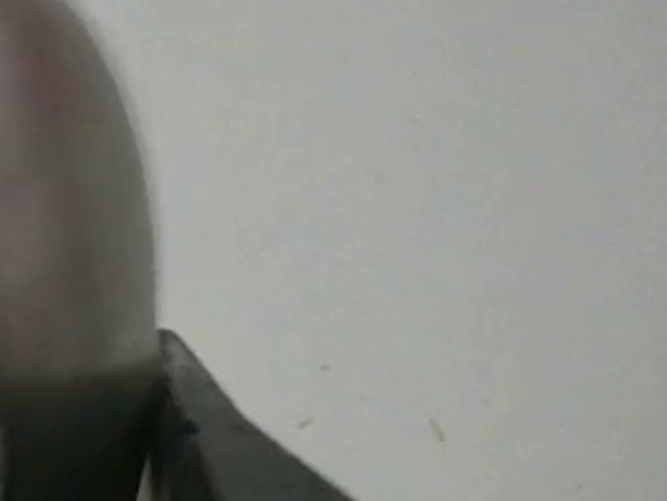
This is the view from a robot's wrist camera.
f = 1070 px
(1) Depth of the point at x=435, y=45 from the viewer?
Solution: Somewhere near 0.319 meters.
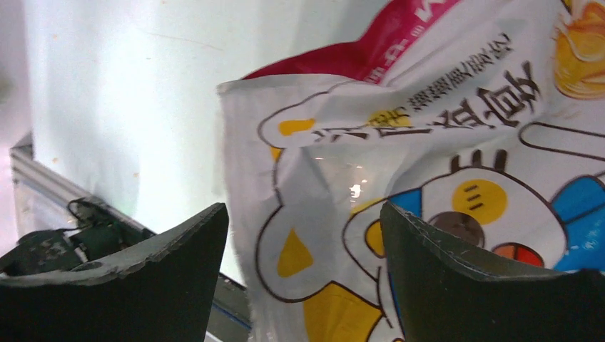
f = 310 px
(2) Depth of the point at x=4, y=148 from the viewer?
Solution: Somewhere near 0.609 meters.
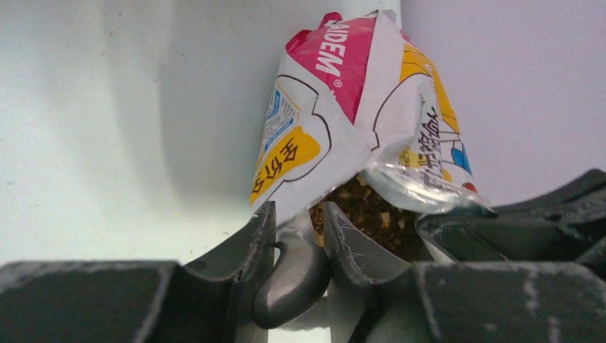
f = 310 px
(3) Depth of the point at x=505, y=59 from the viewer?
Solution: Somewhere near 0.646 meters.
